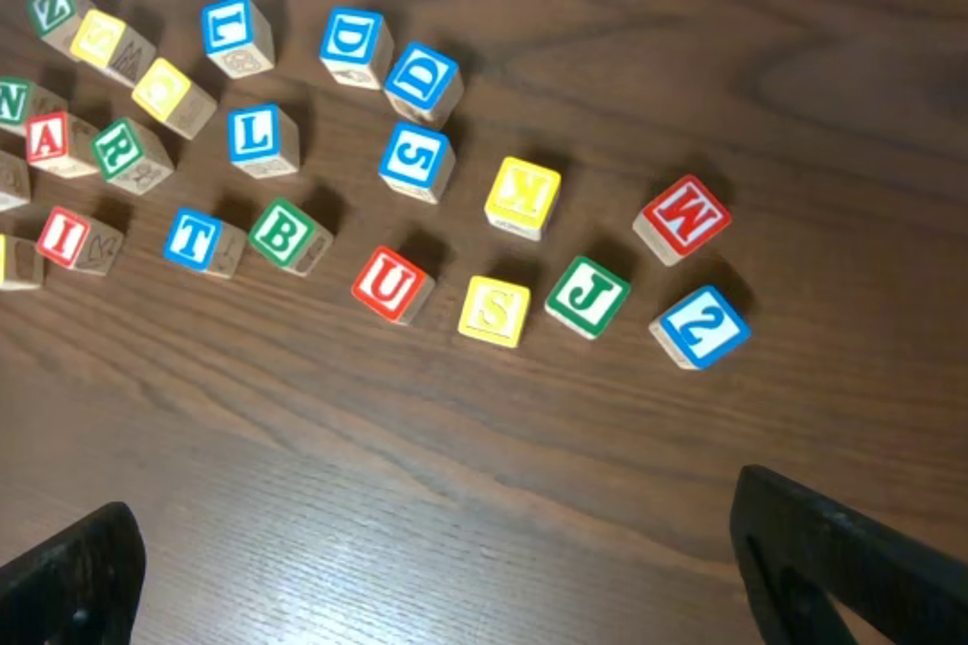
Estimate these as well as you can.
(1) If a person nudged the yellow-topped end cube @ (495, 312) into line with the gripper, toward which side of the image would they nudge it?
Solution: Left
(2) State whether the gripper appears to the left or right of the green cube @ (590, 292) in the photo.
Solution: Left
